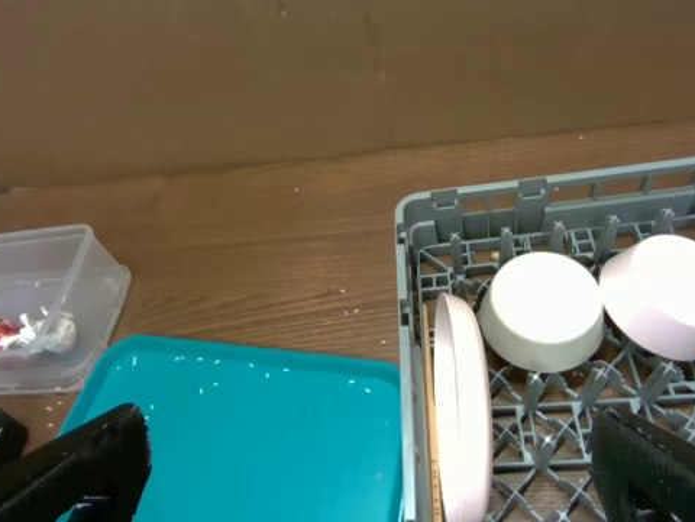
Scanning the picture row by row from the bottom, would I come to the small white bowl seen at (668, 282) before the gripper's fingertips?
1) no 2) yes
1

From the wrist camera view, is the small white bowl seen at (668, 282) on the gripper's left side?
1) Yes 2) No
2

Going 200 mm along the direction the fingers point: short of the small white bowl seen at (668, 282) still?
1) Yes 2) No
1

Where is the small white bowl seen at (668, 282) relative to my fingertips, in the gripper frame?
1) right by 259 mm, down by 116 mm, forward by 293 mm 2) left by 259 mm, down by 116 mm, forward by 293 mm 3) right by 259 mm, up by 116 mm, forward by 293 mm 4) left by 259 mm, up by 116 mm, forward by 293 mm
1

